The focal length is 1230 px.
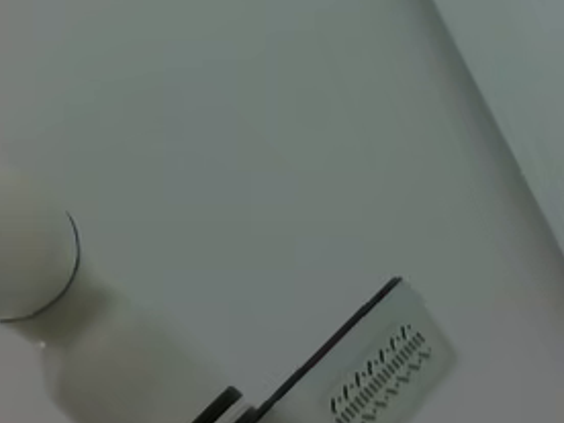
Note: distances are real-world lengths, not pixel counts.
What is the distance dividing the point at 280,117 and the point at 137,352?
53.8 cm

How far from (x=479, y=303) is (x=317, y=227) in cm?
14.9

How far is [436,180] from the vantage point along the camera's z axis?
1039mm

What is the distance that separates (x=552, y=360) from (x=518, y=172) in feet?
0.524

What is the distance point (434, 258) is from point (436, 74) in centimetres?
16.0

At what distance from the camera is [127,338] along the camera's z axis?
50.3 cm

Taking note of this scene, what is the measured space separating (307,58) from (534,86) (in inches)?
7.48

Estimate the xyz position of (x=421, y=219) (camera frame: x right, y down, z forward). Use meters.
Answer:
(0.117, 0.007, 1.031)

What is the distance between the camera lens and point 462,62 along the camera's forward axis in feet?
3.476

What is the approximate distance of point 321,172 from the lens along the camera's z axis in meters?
1.020

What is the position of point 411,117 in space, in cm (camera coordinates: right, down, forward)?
(11.0, -8.0, 104.5)

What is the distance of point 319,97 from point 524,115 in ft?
0.557

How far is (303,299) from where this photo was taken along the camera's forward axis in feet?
3.271

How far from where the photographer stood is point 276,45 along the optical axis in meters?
1.030

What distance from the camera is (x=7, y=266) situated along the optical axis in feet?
1.576

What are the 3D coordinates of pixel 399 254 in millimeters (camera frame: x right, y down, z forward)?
(97, 35, 1021)

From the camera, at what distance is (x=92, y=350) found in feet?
1.641

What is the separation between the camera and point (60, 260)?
1.621ft
